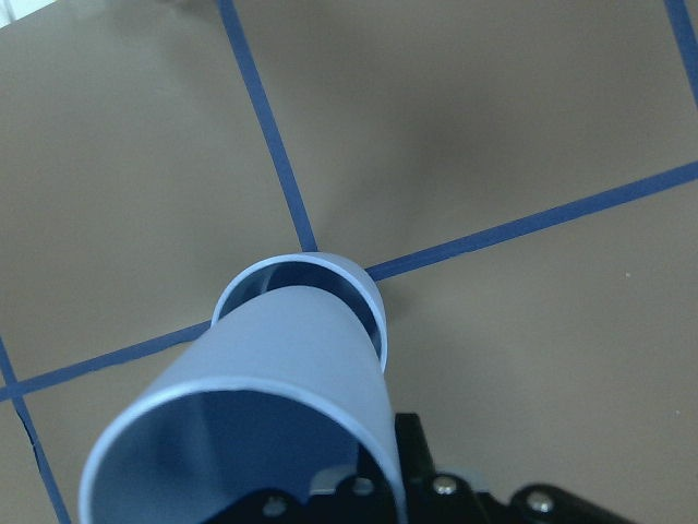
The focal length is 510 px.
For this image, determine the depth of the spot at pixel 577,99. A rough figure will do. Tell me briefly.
Estimated at 29 centimetres.

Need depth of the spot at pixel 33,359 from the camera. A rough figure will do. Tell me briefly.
Approximately 36 centimetres.

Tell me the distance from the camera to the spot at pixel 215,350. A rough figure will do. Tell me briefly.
Looks like 14 centimetres.

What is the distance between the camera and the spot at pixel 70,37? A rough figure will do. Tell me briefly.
33 centimetres.

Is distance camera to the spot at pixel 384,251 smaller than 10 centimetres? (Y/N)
N

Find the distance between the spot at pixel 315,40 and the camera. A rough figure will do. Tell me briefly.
Looks like 31 centimetres.

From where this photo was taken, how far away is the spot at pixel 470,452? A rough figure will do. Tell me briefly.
Estimated at 32 centimetres.

